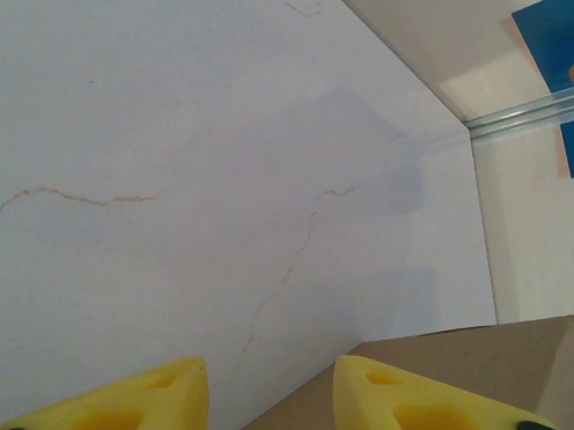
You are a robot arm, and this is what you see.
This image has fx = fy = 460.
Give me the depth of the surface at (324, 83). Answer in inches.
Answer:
16.7 in
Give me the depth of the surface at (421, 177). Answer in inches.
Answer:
22.7 in
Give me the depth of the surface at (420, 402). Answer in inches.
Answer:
2.8 in
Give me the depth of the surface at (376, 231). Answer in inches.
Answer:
17.7 in
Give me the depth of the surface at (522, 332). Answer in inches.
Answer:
11.0 in
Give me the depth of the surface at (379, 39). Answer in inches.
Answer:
21.8 in
